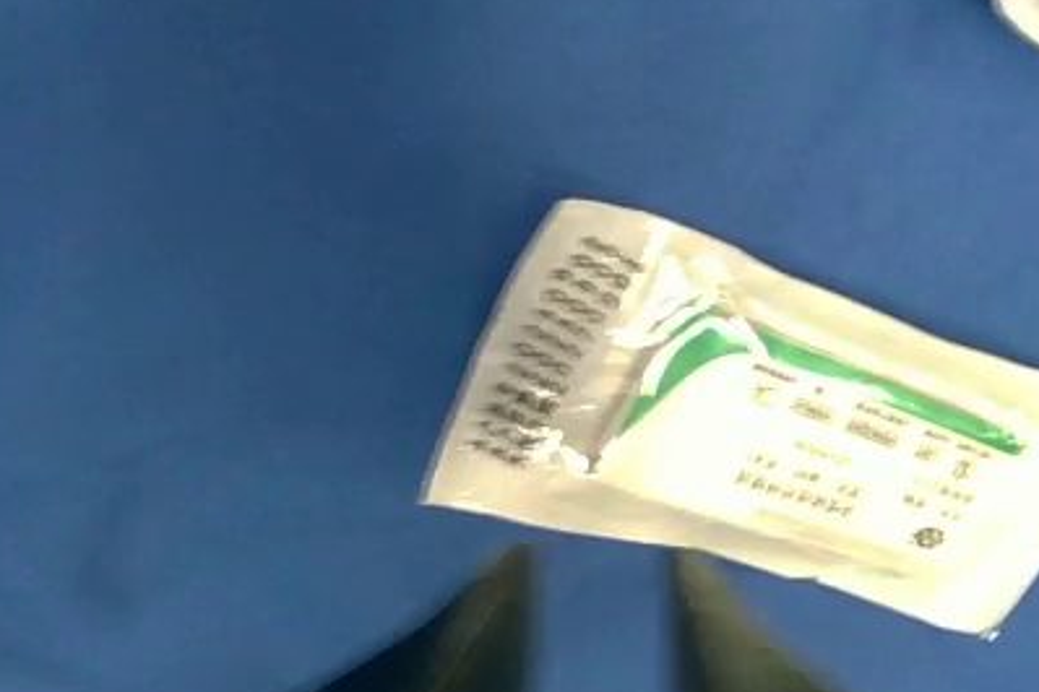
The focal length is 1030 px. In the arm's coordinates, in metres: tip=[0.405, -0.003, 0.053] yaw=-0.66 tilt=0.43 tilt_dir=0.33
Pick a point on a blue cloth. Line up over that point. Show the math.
Blue cloth: at (207, 107)
Spot straight below the gripper: (567, 461)
Gap right in the image: about -0.047 m
Gap up in the image: about 0.061 m
Image right, in the arm's axes = (cos(yaw), sin(yaw)) = (cos(-0.66), sin(-0.66)) = (0.790, -0.613)
Image up, in the arm's axes = (-sin(yaw), cos(yaw)) = (0.613, 0.790)
Move = gap right * image right + gap up * image up = -0.047 * (0.790, -0.613) + 0.061 * (0.613, 0.790) = (0.000, 0.077) m
New position = tip + move = (0.405, -0.003) + (0.000, 0.077) = (0.405, 0.074) m
Distance to move = sqrt(0.000^2 + 0.077^2) = 0.077 m
Lined up to begin with (within 0.02 m)? 0.077 >= 0.02, so no
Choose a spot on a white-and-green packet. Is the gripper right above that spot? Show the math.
White-and-green packet: at (670, 394)
Spot straight below the gripper: (567, 461)
Gap right in the image: about 0.018 m
Gap up in the image: about 0.011 m
Image right, in the arm's axes = (cos(yaw), sin(yaw)) = (cos(-0.66), sin(-0.66)) = (0.790, -0.613)
Image up, in the arm's axes = (-sin(yaw), cos(yaw)) = (0.613, 0.790)
Move = gap right * image right + gap up * image up = 0.018 * (0.790, -0.613) + 0.011 * (0.613, 0.790) = (0.021, -0.002) m
New position = tip + move = (0.405, -0.003) + (0.021, -0.002) = (0.426, -0.005) m
Distance to move = sqrt(0.021^2 + (-0.002)^2) = 0.021 m
Lined up (within 0.02 m)? 0.021 >= 0.02, so no
